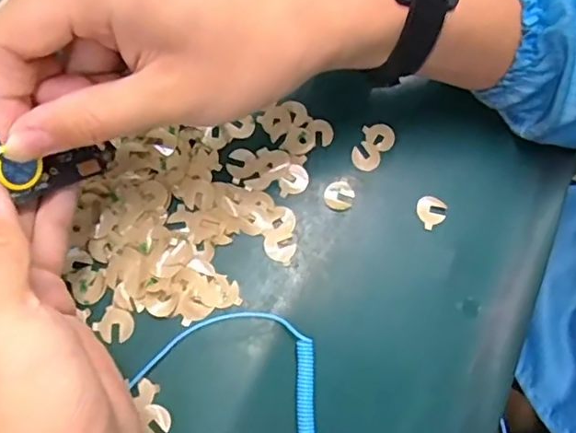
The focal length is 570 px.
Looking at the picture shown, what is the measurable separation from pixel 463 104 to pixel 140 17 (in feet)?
0.694

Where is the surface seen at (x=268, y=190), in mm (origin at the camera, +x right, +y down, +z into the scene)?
(-11, -16, 334)

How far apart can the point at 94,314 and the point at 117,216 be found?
0.173 ft

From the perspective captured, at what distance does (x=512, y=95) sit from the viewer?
0.302 meters

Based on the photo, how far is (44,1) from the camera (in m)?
0.207

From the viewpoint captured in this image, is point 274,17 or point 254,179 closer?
point 274,17

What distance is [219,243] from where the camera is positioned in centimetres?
32.0

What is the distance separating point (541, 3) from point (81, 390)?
0.263m

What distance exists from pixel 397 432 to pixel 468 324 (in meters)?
0.071

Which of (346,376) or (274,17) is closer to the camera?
(274,17)

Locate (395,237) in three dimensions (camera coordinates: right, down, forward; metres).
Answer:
(0.063, 0.012, 0.327)

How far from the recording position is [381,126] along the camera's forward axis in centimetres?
34.2

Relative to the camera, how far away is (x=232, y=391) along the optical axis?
30.3cm

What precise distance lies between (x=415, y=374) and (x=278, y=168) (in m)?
0.139

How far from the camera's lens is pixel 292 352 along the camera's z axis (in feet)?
1.003

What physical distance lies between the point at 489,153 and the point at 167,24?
0.709 ft

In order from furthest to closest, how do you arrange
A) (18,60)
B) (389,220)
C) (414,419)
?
(389,220) > (414,419) > (18,60)

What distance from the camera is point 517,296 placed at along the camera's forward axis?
319mm

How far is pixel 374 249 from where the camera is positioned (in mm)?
326

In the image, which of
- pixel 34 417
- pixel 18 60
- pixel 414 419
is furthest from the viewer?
pixel 414 419

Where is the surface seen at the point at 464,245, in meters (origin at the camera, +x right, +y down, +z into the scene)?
(0.104, 0.017, 0.326)

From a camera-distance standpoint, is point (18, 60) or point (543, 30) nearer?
point (18, 60)

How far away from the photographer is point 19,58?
8.71 inches
